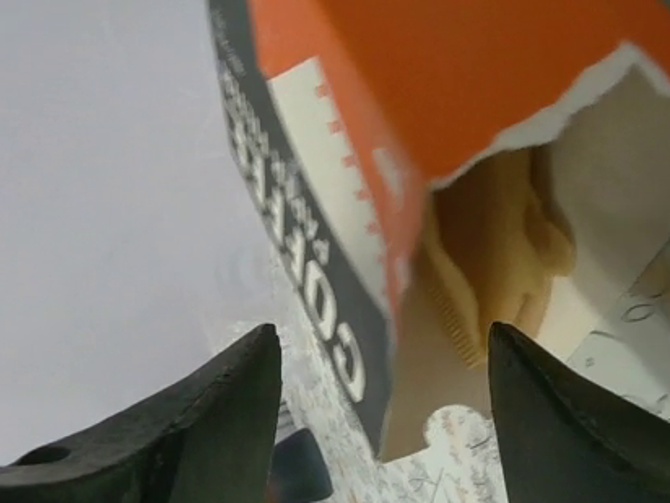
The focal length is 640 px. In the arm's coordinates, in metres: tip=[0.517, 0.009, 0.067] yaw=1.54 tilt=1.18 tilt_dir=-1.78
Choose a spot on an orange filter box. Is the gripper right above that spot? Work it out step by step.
Orange filter box: at (417, 18)
Where the gripper would land: (504, 303)
Offset right in the picture: about 0.009 m, after correcting for the viewing angle (in raw pixels, the point is left of the landing spot)
Offset up in the picture: about 0.078 m
Picture right, in the arm's axes = (cos(yaw), sin(yaw)) = (cos(1.54), sin(1.54)) = (0.031, 1.000)
Picture up, in the arm's axes = (-sin(yaw), cos(yaw)) = (-1.000, 0.031)
Move = offset right * picture right + offset up * picture up = 0.009 * (0.031, 1.000) + 0.078 * (-1.000, 0.031) = (-0.078, 0.011) m
Target = tip + move = (0.517, 0.009) + (-0.078, 0.011) = (0.439, 0.020) m
Length of the move = sqrt((-0.078)^2 + 0.011^2) = 0.079 m
Lined up (within 0.02 m)? 0.079 >= 0.02, so no
